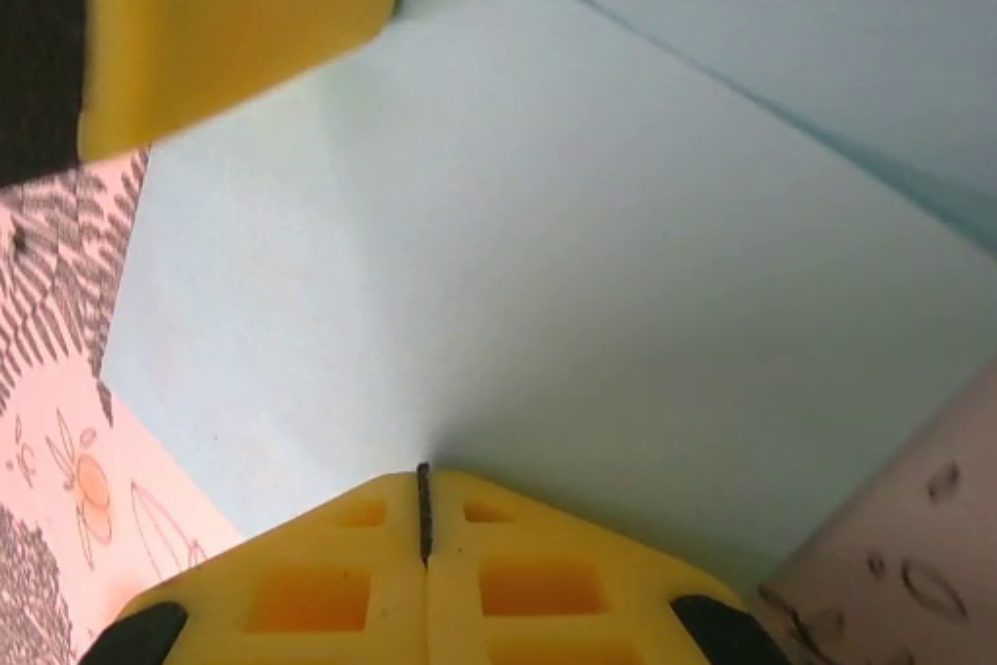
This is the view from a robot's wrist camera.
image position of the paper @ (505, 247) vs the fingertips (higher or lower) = higher
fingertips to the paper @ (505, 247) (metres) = 0.036
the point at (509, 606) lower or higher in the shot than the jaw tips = lower
